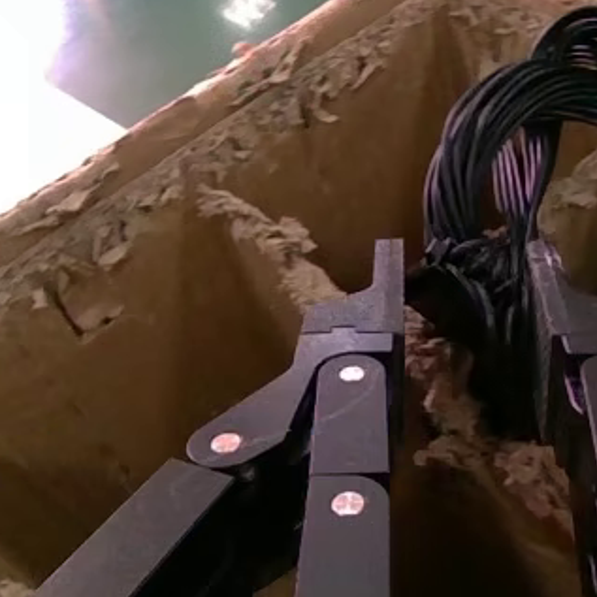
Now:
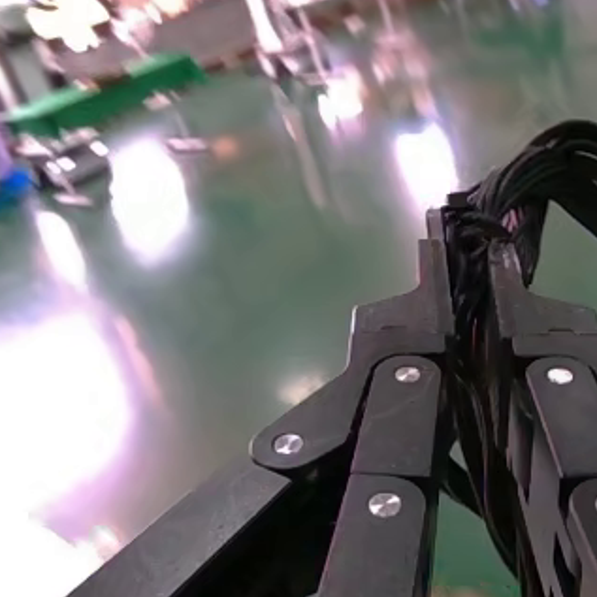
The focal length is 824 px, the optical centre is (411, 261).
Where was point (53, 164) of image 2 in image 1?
out of view
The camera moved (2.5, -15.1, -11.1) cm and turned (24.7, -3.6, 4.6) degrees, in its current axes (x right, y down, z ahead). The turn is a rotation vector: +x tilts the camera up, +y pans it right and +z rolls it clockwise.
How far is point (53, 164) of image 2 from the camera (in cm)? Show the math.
In image 1: out of view, so can't triangulate
Depth by eye ≈ 616.1 cm
